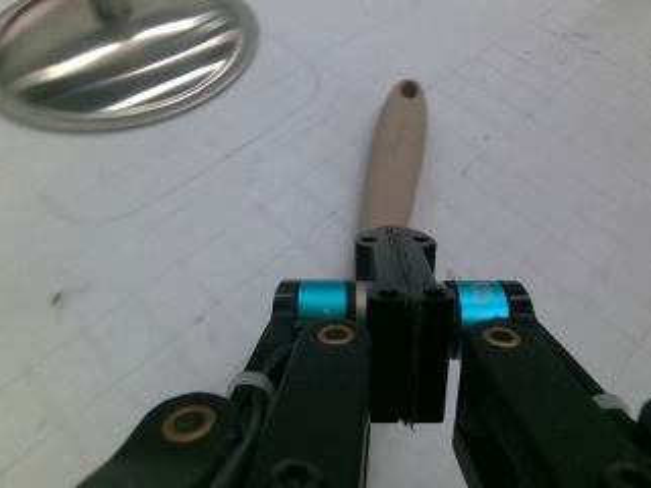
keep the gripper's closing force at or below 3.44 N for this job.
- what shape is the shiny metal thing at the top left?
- round, like a disc
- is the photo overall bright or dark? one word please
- bright
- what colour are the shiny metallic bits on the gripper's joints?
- bright blue / teal
- Camera distance of the surface at (47, 314)? Tell me briefly.
- Approximately 0.163 meters.
- Estimate the distance between the camera and the surface at (178, 55). Tell me briefly.
- Around 0.238 meters.
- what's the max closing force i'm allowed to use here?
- 3.44 N
- Looking at this photo, what's the depth of the handle at pixel (391, 169)? Tell me briefly.
- About 0.190 meters from the camera.
- How far is the surface at (86, 303) from where the picture was taken? Tell me briefly.
- The depth is 0.165 meters.
